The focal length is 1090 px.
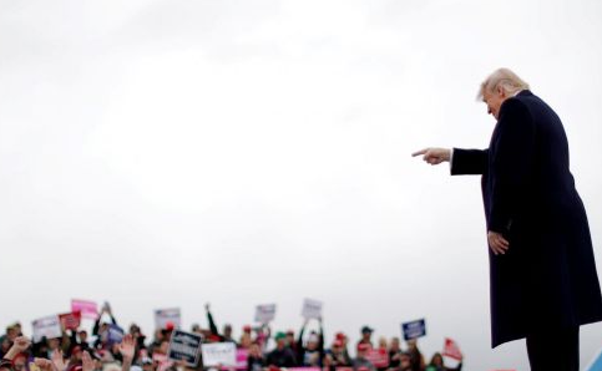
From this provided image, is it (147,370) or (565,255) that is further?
(147,370)

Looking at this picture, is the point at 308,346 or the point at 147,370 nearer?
the point at 147,370

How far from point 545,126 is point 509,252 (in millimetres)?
697

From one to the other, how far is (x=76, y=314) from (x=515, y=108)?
50.6 feet

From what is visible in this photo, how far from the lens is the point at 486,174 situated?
20.3 ft

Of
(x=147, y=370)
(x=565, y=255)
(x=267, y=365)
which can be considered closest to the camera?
(x=565, y=255)

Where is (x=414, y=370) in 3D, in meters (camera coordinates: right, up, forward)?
(2.09, -3.41, 20.06)

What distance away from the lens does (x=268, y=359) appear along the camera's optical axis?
822 inches

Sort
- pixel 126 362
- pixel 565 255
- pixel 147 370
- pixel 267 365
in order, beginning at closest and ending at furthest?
pixel 565 255 → pixel 126 362 → pixel 147 370 → pixel 267 365

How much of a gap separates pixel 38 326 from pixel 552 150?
14.9 meters

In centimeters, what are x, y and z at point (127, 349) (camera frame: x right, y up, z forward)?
(-162, -154, 1016)

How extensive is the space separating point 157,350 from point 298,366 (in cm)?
270

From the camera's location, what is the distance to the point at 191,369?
17.5 m

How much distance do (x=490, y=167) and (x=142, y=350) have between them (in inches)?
554

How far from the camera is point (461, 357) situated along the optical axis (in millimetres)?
20888

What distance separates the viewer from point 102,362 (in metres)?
16.8

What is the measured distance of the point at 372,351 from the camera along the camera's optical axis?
21561 mm

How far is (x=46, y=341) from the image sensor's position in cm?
1921

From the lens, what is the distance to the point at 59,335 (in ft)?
62.8

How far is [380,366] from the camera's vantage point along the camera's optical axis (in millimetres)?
21389

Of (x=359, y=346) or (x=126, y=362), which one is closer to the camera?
(x=126, y=362)

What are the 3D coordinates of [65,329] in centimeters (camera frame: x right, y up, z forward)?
(-432, -264, 1988)

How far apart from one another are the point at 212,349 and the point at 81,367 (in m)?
8.96
